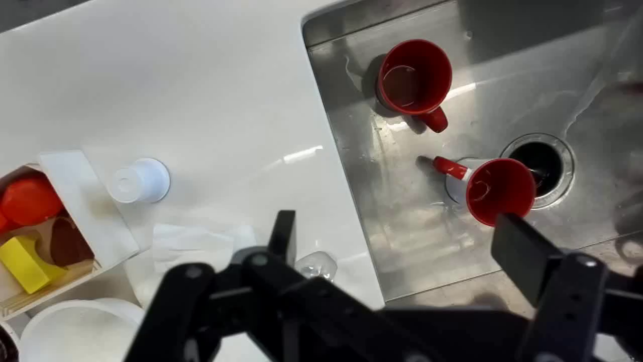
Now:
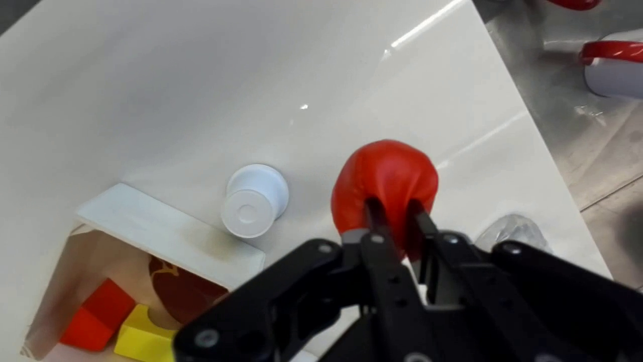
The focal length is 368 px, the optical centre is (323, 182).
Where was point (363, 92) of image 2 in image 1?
[238, 133]
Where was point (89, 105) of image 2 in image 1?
[55, 86]
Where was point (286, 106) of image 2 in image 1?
[184, 127]
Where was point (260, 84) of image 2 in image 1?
[172, 107]
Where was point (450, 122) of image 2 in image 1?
[292, 171]
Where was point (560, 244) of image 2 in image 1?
[355, 286]
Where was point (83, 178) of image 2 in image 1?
[33, 132]
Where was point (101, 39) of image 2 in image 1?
[79, 48]
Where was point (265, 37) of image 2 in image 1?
[184, 79]
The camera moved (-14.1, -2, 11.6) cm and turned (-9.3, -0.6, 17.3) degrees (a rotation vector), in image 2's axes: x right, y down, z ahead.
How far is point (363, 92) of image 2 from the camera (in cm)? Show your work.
Same point in image 1: (238, 133)
Lens distortion: small
With the camera's turn undone = (238, 133) rotated by (9.3, 0.6, -17.3) degrees = (219, 100)
Parallax in x = 219 - 363 = -144 px
Pixels from centre = 219 - 323 = -104 px
Depth = (focal length * move right - pixels from centre * move ahead) / parallax = (368 * (-14.1) - (-104) * 11.6) / (-144) = (-5188.8 - (-1206.4)) / (-144) = -3982.4 / (-144) = 27.7 cm
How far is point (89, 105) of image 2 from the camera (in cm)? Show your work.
Same point in image 1: (55, 86)
Lens distortion: small
With the camera's turn undone = (55, 86) rotated by (9.3, 0.6, -17.3) degrees = (25, 109)
Parallax in x = 25 - 89 = -64 px
Pixels from centre = 25 - 323 = -298 px
Depth = (focal length * move right - pixels from centre * move ahead) / parallax = (368 * (-14.1) - (-298) * 11.6) / (-64) = (-5188.8 - (-3456.8)) / (-64) = -1732 / (-64) = 27.1 cm
